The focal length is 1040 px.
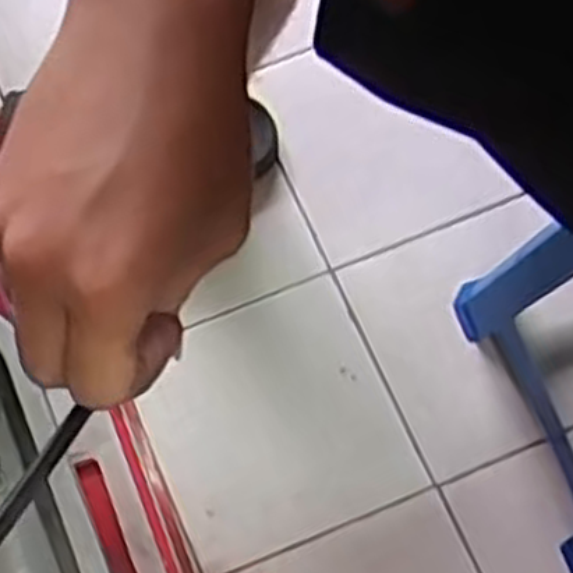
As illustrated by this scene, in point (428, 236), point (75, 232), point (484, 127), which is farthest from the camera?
point (428, 236)

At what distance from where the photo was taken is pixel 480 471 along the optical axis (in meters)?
0.830

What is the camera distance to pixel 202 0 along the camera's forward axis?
1.067 feet

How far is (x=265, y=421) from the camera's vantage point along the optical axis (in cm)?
84.6

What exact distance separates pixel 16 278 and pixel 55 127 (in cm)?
4.8

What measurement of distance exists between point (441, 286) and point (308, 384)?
5.44 inches

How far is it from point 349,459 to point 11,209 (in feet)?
1.834

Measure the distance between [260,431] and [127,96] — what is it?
1.811ft

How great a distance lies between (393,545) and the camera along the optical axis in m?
0.814

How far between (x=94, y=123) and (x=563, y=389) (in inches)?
24.38

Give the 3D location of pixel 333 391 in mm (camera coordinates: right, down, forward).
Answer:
(39, 86, 857)

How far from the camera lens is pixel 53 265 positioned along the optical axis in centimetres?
31.5

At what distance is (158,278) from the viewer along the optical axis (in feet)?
1.060

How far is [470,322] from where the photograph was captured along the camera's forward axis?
86.6 centimetres

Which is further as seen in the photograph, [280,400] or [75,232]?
[280,400]

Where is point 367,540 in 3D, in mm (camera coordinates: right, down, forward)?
(64, 200, 812)

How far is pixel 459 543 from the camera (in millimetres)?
816

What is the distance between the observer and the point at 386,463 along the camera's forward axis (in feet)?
2.745

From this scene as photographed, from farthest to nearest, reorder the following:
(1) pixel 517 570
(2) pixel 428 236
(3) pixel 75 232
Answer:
1. (2) pixel 428 236
2. (1) pixel 517 570
3. (3) pixel 75 232

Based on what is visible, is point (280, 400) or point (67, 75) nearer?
point (67, 75)

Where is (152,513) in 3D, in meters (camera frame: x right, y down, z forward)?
(-0.089, 0.151, 0.679)

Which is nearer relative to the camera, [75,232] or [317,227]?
[75,232]

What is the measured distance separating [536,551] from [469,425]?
0.111 meters
